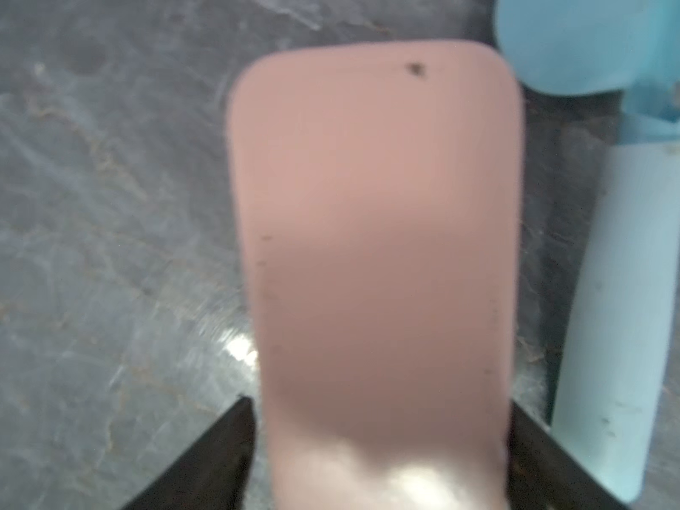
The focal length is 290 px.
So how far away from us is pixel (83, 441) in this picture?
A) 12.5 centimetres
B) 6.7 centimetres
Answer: A)
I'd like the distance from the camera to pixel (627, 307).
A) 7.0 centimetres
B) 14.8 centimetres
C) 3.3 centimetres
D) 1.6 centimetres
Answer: A)
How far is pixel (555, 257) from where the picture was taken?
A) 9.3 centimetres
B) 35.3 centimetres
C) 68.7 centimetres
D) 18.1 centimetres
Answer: A)
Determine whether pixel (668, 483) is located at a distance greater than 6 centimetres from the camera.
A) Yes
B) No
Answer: A)
